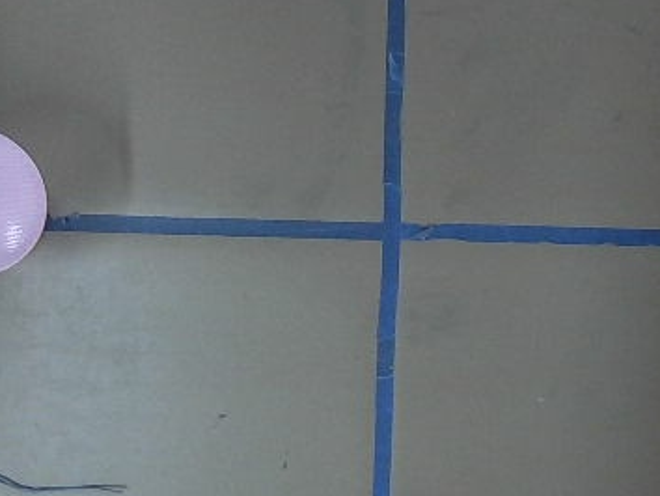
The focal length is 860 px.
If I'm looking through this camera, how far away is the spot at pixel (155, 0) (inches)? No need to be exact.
19 in from the camera.
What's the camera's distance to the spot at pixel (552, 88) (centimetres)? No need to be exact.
It's about 48 cm away.
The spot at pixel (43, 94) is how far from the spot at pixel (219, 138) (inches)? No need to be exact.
My estimate is 4 in.
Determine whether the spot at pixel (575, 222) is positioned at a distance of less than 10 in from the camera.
No
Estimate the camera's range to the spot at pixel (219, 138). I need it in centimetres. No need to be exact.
49 cm from the camera.
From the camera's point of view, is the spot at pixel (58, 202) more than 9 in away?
Yes
